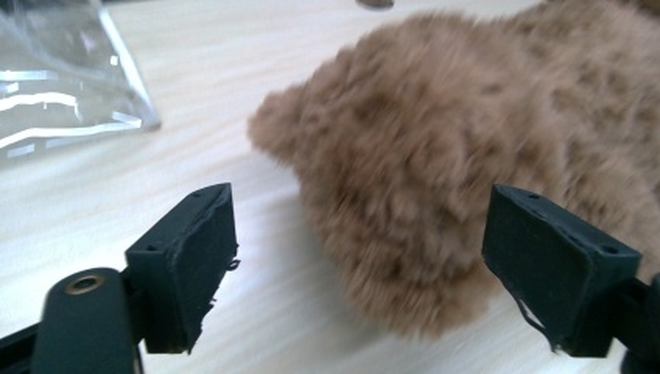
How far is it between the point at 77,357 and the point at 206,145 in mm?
230

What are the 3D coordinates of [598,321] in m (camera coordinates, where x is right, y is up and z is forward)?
(0.050, -0.025, 0.062)

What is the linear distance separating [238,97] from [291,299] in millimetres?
186

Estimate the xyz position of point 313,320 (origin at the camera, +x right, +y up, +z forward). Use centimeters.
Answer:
(-0.9, -7.4, 18.7)

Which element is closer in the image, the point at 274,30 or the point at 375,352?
the point at 375,352

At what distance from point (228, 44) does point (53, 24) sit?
0.569 feet

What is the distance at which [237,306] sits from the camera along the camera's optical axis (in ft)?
0.618

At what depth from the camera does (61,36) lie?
0.326 m

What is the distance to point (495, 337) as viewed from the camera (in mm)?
190

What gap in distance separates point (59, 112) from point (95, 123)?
0.034 meters

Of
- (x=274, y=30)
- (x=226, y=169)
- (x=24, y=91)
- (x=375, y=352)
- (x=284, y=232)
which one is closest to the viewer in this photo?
(x=375, y=352)

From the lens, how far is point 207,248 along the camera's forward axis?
7.7cm

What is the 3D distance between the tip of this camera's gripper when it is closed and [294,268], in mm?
105

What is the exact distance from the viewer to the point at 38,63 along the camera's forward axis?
0.301 metres

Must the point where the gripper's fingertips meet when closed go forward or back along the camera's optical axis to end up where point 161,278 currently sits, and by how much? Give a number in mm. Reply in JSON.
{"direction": "back", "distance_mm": 51}

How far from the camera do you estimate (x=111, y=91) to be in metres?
0.283

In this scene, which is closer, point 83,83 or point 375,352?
point 375,352

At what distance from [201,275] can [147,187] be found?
185 millimetres

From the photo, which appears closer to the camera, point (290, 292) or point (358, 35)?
point (290, 292)

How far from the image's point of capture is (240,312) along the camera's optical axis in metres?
0.187

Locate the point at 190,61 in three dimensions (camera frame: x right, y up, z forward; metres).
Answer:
(-0.134, 0.121, 0.323)

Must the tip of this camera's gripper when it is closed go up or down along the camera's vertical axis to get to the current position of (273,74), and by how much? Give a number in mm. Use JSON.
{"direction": "up", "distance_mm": 115}

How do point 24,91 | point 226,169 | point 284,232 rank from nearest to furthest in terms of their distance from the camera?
1. point 284,232
2. point 226,169
3. point 24,91

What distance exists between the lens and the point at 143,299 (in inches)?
2.44

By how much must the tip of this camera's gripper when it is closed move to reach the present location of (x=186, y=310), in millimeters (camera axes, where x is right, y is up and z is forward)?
(-38, -17, -47)

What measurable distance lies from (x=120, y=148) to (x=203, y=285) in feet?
0.730

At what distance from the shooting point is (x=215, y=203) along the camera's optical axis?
8.3 cm
